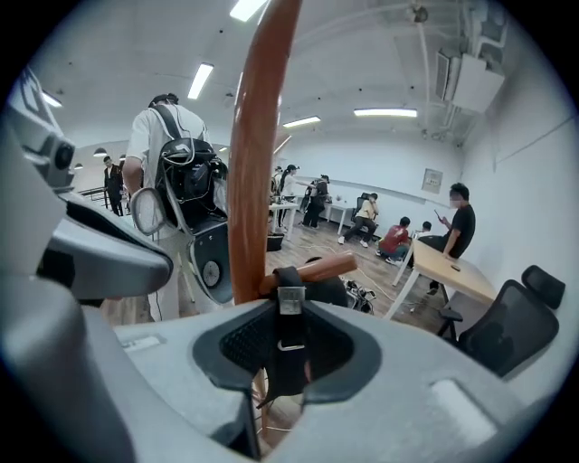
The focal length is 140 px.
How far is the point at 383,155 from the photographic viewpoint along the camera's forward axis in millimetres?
3102

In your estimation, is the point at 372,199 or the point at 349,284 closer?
the point at 349,284

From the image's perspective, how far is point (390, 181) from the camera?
3.157 m

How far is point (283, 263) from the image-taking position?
207.1cm

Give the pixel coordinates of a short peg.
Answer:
(317, 269)

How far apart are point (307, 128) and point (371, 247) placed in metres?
4.386

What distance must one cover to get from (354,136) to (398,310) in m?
4.556

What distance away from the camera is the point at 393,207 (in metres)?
3.261

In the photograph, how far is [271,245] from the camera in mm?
2325

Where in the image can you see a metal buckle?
[290,299]

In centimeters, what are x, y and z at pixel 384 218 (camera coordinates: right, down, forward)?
(272.5, -42.8, 347.7)

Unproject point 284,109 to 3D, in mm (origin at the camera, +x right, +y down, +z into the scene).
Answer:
(-182, -3721, 3285)

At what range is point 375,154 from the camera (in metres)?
3.215

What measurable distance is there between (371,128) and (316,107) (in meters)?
1.699

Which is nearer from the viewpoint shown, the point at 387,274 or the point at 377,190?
the point at 387,274

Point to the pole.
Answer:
[257, 153]

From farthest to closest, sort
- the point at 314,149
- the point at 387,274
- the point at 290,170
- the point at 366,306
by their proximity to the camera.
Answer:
the point at 314,149 > the point at 290,170 > the point at 387,274 > the point at 366,306

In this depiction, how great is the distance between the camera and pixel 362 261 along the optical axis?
236.8 centimetres

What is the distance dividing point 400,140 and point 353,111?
1490 millimetres

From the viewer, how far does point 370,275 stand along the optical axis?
6.499 feet
